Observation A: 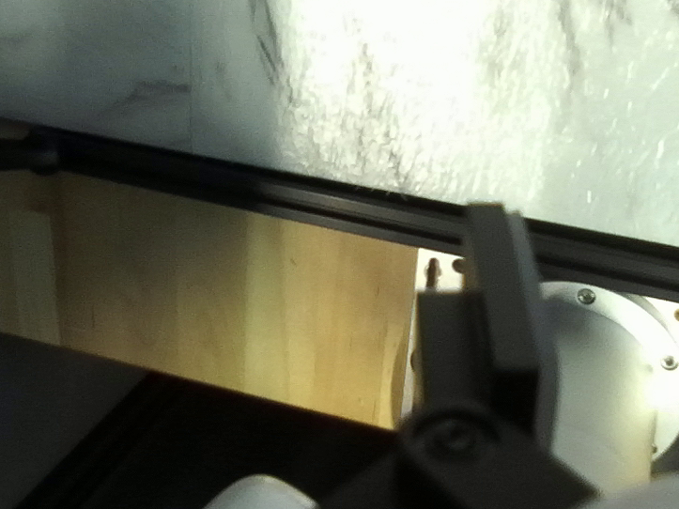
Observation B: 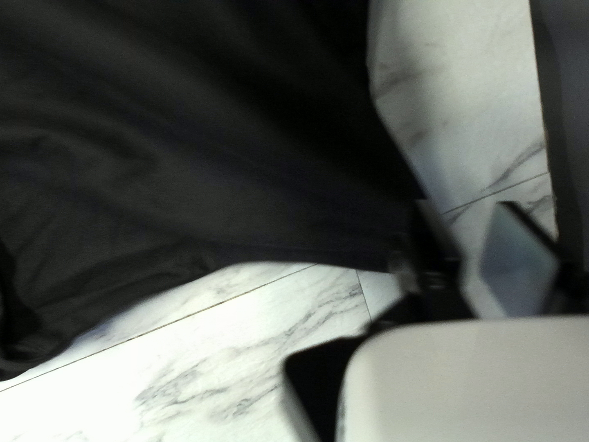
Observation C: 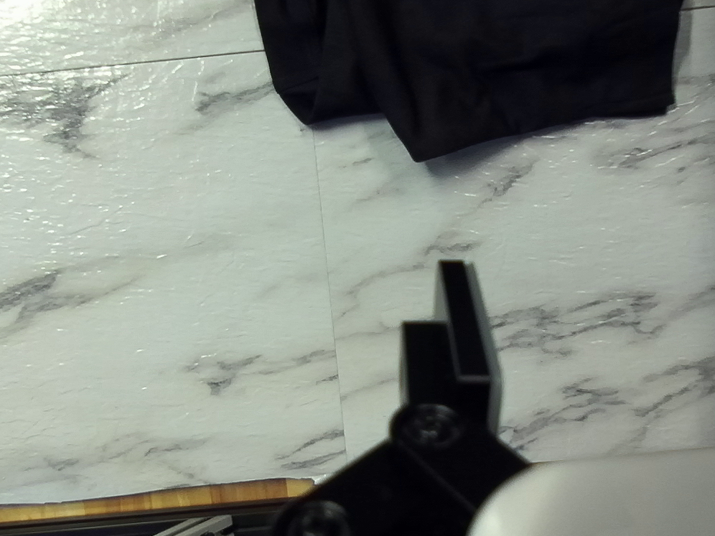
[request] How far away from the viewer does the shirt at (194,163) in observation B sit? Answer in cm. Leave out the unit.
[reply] 22.9
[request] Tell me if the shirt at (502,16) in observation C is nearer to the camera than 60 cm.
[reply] Yes
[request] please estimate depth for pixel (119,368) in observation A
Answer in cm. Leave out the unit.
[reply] 95.5
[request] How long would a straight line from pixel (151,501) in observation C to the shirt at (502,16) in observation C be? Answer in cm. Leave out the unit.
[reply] 38.0
